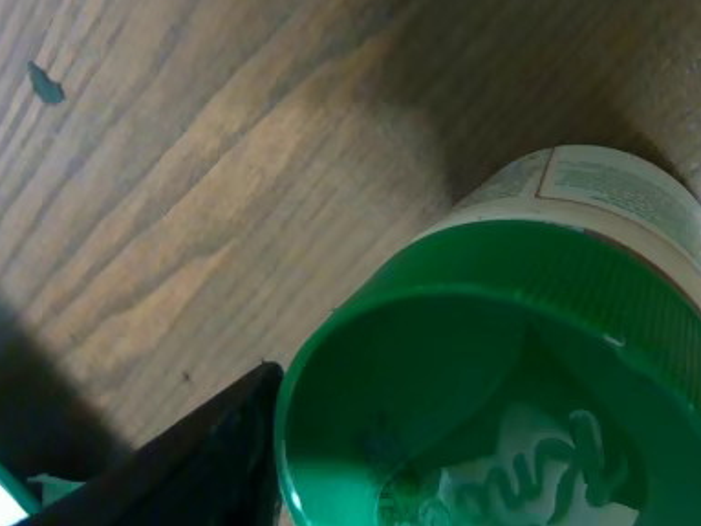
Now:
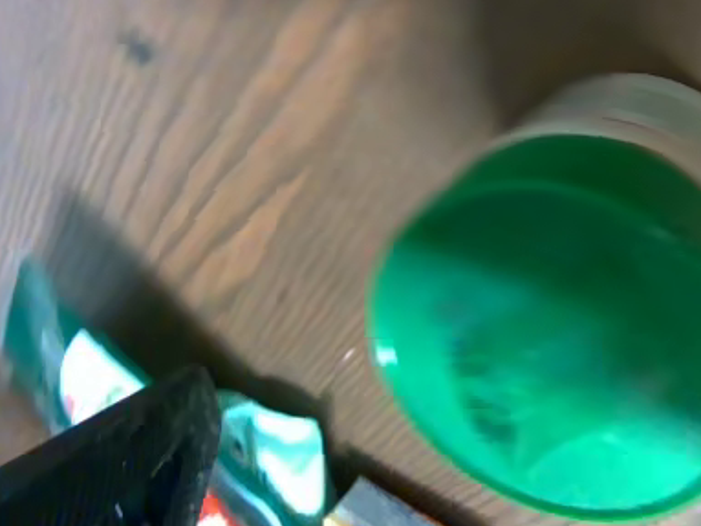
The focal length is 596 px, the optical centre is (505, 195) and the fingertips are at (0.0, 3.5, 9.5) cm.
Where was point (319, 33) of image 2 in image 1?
[264, 97]
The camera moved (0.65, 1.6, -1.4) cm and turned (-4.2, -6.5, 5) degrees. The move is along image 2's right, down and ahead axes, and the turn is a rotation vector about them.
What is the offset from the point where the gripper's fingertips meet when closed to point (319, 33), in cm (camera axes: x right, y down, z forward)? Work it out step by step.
Same point in image 1: (264, 97)
Lens distortion: small
Corrected for the turn = (264, 97) rotated by (4.2, 6.5, -5) degrees = (328, 74)
Parallax in y = 74 − 33 = 41 px
Pixels from centre = 74 − 195 = -121 px
Depth = (focal length × move down − pixels from centre × move ahead) ÷ parallax = (596 × 1.6 − (-121) × (-1.4)) ÷ 41 = (953.6 − 169.4) ÷ 41 = 784.2 ÷ 41 = 19.1 cm
Right of the camera = (x − centre x) × depth ÷ focal length = (319 − 505) × 19.1 ÷ 596 = -6.0 cm
Down from the camera = (y − centre y) × depth ÷ focal length = (33 − 195) × 19.1 ÷ 596 = -5.2 cm
Offset = (right, down, depth) − fingertips = (-6.0, -5.2, 19.1) − (0.0, 3.5, 9.5) = (-6.0, -8.7, 9.6) cm
If I closed now, would that point be between the fingertips? no
